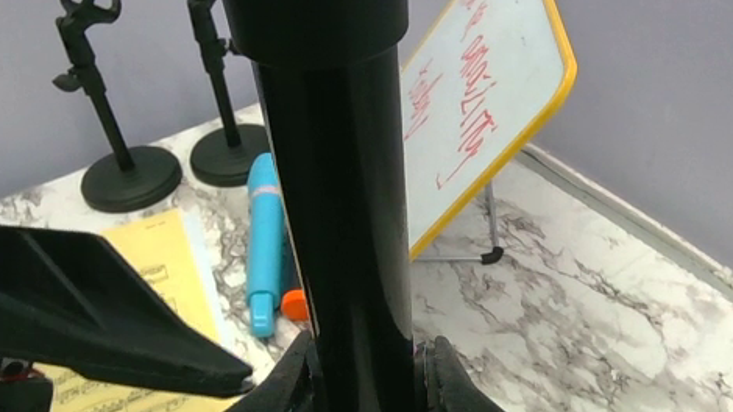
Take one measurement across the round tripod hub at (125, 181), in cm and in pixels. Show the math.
Physical span ≈ 10.9 cm
Endpoints: (83, 193), (180, 167)
Apparent span = √((180 − 83)² + (193 − 167)²) = 100 px
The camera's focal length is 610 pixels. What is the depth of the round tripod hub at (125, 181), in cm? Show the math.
Distance from the camera = focal length × physical span / apparent span = 610 × 10.9 / 100 = 66.5 cm
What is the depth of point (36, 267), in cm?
17.0
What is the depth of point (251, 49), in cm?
7.3
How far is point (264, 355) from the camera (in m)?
0.525
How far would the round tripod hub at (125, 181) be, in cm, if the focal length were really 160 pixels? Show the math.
Distance from the camera = focal length × physical span / apparent span = 160 × 10.9 / 100 = 17.4 cm
